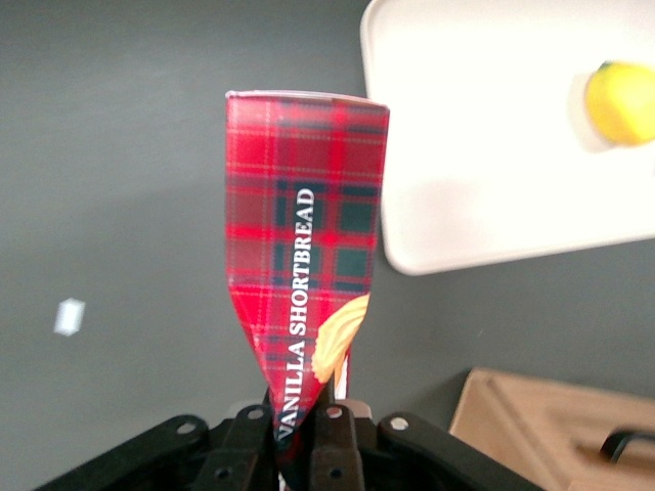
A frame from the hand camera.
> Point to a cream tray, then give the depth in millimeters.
column 470, row 153, 391 millimeters
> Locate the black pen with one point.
Not found.
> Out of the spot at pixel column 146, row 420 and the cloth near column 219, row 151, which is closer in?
Not visible.
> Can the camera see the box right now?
Yes.
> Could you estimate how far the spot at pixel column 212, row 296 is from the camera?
~419 millimeters.
